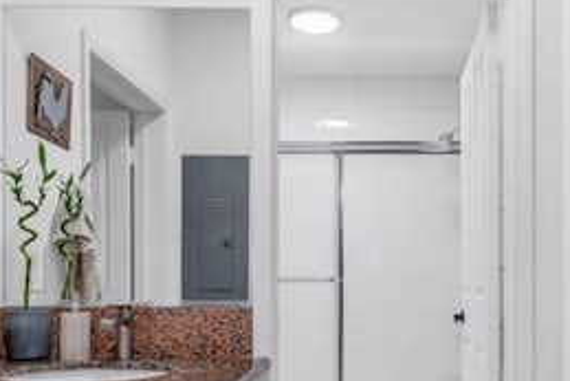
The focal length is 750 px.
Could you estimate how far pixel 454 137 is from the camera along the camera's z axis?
4.60m

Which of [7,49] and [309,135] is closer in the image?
[7,49]

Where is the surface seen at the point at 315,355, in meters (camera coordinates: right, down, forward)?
(0.20, 1.04, 4.62)

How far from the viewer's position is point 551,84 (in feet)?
7.50

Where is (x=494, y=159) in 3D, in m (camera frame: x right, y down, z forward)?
(0.71, -0.10, 2.46)

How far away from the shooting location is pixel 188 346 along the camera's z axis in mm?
2380

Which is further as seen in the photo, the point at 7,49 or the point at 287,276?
the point at 287,276

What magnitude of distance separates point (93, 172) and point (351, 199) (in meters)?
2.45

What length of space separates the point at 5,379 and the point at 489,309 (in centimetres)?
146

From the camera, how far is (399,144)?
468 centimetres

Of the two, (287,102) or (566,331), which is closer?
(566,331)

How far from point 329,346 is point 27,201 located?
2.59m

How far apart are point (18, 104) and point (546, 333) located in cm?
179

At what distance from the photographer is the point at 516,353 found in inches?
87.3

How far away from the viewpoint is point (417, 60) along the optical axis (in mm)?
4450

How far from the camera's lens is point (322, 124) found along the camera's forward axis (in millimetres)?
4787

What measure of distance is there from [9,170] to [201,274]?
2.16 feet

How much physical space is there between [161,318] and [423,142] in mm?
2697

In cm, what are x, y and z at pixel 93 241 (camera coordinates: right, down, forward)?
(-59, 17, 243)

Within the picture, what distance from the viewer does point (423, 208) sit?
4.66 metres

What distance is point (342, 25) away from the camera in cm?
393
